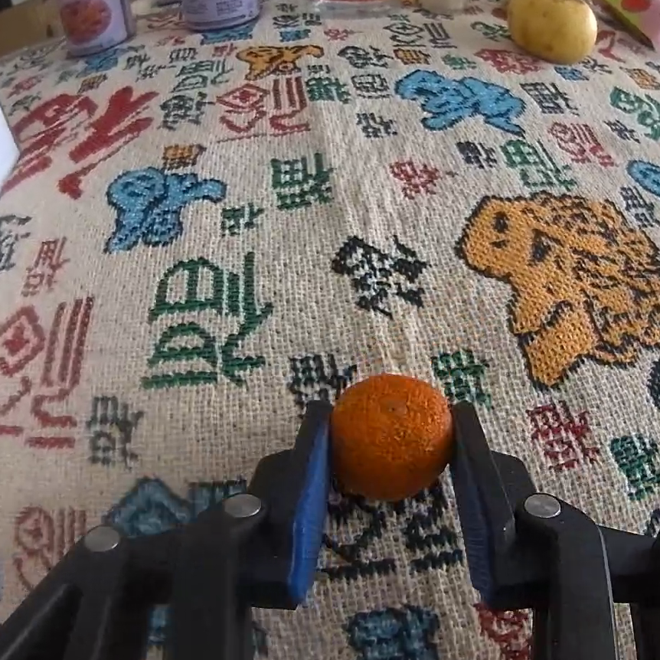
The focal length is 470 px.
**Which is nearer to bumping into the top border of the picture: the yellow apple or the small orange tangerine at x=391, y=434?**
the yellow apple

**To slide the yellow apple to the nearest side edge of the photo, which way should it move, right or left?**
right

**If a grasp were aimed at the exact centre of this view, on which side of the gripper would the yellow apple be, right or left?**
right

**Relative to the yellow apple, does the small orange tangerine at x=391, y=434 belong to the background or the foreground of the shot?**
the foreground

